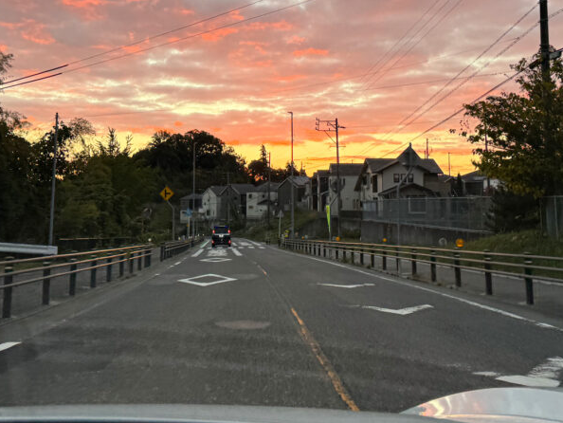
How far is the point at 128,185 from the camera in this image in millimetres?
75027

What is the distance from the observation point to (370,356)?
7622 mm

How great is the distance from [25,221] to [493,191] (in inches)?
1138

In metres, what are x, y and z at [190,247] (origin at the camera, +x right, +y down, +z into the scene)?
(-8.20, 3.15, 55.37)

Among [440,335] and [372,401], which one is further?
[440,335]

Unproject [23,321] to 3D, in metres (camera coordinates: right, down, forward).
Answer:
(-4.28, 1.83, 10.04)

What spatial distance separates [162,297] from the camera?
46.0 feet

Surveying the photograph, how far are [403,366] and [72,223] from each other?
42903 millimetres

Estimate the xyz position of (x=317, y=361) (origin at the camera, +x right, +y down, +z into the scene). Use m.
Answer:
(0.38, 1.67, 7.22)

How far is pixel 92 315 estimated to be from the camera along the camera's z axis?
1093cm

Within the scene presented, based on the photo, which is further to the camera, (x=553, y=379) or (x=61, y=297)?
(x=61, y=297)

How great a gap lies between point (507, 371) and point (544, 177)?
62.3 feet

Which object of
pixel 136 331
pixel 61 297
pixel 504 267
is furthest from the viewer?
pixel 504 267

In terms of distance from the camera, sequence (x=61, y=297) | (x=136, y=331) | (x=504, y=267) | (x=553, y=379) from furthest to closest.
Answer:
1. (x=504, y=267)
2. (x=61, y=297)
3. (x=136, y=331)
4. (x=553, y=379)

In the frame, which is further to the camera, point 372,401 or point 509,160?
point 509,160

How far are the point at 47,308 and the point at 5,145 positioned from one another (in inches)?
1072

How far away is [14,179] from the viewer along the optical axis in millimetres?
36735

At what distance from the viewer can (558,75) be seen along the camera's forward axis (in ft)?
79.3

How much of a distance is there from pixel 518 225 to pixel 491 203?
2.38m

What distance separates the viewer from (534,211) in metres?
30.5

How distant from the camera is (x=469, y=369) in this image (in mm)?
7023

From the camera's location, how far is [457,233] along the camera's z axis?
119 feet

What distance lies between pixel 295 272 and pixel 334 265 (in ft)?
18.0
